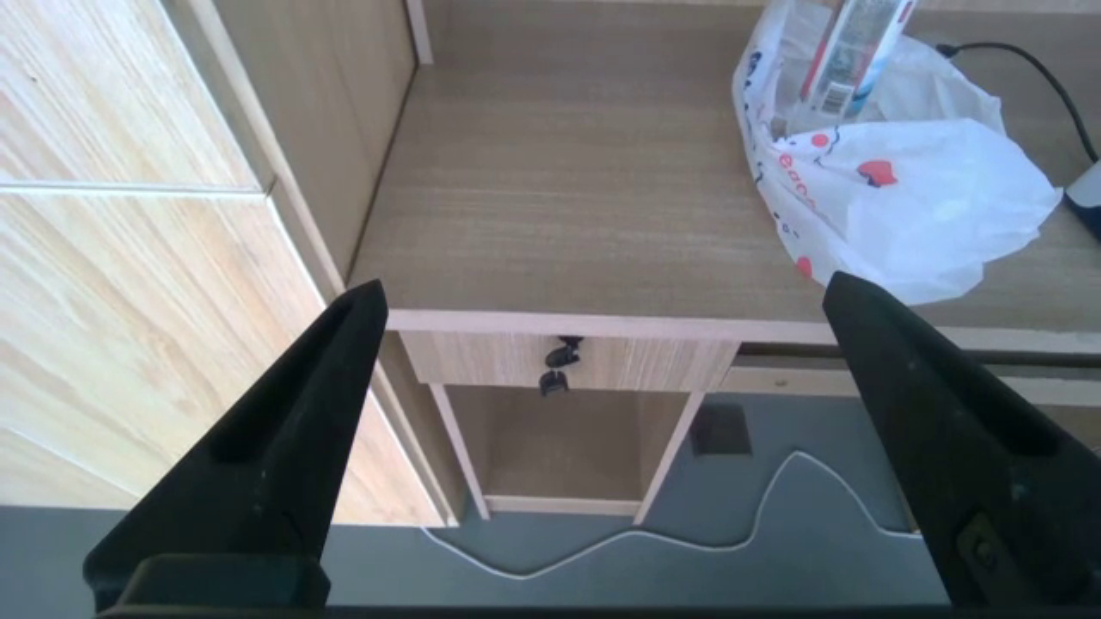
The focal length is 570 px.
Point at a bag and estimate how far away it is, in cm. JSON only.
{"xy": [907, 196], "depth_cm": 36.8}
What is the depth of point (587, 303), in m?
0.432
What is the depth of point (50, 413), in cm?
59.9
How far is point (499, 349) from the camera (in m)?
0.490
